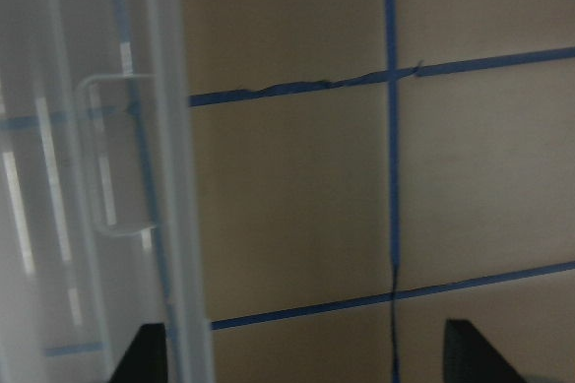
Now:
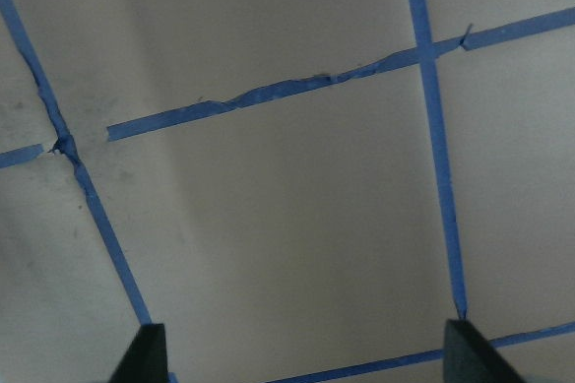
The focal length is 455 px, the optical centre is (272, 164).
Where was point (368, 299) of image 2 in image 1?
[334, 250]
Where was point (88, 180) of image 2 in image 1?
[144, 137]
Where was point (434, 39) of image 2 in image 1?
[398, 67]
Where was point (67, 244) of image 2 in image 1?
[116, 186]
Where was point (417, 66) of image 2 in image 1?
[385, 83]
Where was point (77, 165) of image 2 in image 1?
[139, 125]
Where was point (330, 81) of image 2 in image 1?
[328, 86]
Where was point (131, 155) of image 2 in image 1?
[181, 121]
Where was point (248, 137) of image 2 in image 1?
[267, 118]
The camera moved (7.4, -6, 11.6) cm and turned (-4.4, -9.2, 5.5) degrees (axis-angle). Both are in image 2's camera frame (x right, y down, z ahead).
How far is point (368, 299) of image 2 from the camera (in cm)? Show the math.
Same point in image 1: (334, 250)
Lens distortion: small
Without the rotation = (334, 250) rotated by (4.4, 9.2, -5.5) degrees = (416, 207)
Disparity in y = 207 − 299 = -92 px
Pixels from centre = 207 − 164 = 43 px
Depth = (focal length × move down − pixels from centre × move ahead) / disparity = (455 × (-6) − 43 × 11.6) / (-92) = (-2730 − 498.8) / (-92) = -3228.8 / (-92) = 35.1 cm
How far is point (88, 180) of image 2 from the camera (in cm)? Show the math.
Same point in image 1: (144, 137)
Lens distortion: small
Without the rotation = (144, 137) rotated by (4.4, 9.2, -5.5) degrees = (216, 112)
Disparity in x = 216 − 88 = 128 px
Pixels from centre = 216 − 272 = -56 px
Depth = (focal length × move right − pixels from centre × move ahead) / disparity = (455 × 7.4 − (-56) × 11.6) / 128 = (3367 − (-649.6)) / 128 = 4016.6 / 128 = 31.4 cm
